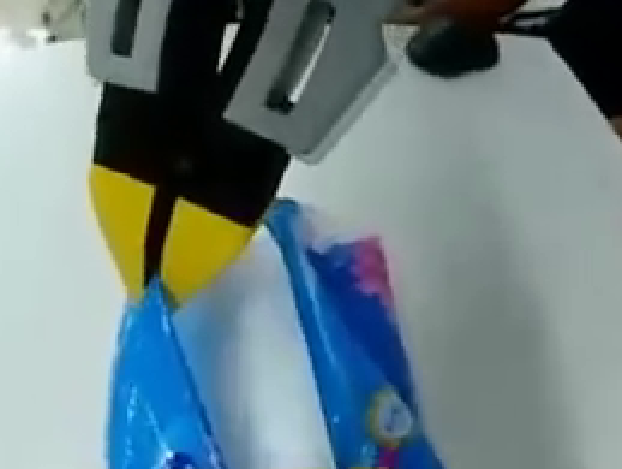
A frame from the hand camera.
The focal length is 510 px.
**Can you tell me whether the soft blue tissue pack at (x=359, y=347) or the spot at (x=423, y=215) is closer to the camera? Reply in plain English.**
Between the spot at (x=423, y=215) and the soft blue tissue pack at (x=359, y=347), the nearer to the camera turns out to be the soft blue tissue pack at (x=359, y=347).

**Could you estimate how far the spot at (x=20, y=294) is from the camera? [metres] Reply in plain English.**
In camera coordinates, the spot at (x=20, y=294) has a depth of 0.245 m.

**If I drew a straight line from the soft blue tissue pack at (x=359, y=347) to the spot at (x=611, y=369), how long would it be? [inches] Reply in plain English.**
Straight-line distance, the soft blue tissue pack at (x=359, y=347) to the spot at (x=611, y=369): 6.5 in.

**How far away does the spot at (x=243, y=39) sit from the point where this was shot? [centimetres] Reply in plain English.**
The estimated depth of the spot at (x=243, y=39) from the camera is 10.8 cm.

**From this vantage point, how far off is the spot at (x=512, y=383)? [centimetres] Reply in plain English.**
The range from the camera to the spot at (x=512, y=383) is 21.8 cm.

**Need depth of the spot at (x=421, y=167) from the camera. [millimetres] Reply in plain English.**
Measured from the camera, the spot at (x=421, y=167) is 317 mm away.

